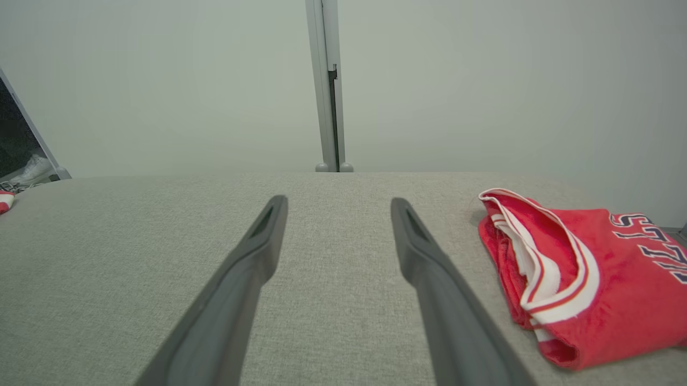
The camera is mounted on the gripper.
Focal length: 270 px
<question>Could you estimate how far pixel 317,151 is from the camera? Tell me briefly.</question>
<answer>Somewhere near 73.4 cm.</answer>
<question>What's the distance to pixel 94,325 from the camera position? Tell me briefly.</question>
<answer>Estimated at 21.8 cm.</answer>
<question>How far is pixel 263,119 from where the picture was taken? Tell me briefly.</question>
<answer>About 70.2 cm from the camera.</answer>
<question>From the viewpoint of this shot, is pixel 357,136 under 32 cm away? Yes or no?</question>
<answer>no</answer>
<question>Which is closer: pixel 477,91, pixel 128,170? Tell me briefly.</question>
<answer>Closer: pixel 477,91</answer>
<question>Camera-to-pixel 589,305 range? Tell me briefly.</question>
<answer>Roughly 18.5 cm.</answer>
